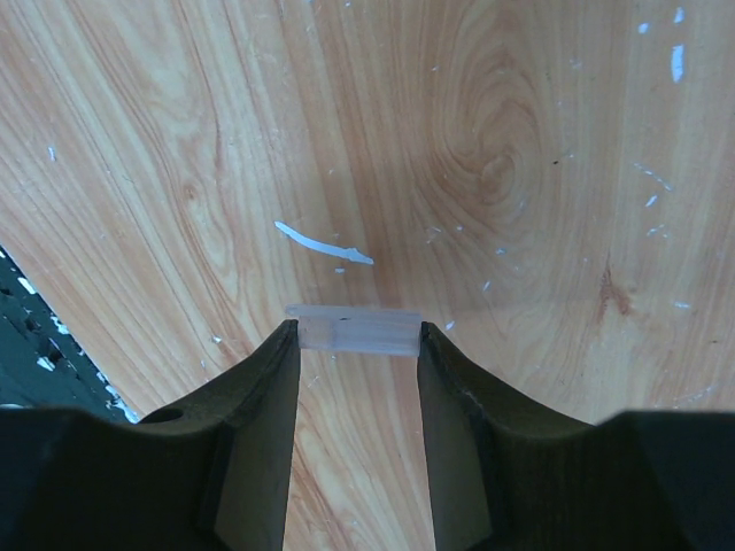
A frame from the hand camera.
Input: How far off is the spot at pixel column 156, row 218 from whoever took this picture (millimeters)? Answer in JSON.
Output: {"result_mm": 143}
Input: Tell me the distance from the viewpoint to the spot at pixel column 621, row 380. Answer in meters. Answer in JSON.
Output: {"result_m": 0.174}
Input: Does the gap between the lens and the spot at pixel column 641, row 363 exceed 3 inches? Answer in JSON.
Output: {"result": true}
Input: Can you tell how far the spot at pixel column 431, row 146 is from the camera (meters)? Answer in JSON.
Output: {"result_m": 0.125}
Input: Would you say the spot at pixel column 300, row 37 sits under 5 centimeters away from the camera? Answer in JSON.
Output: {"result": false}
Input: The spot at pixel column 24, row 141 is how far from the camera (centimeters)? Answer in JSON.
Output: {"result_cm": 13.0}
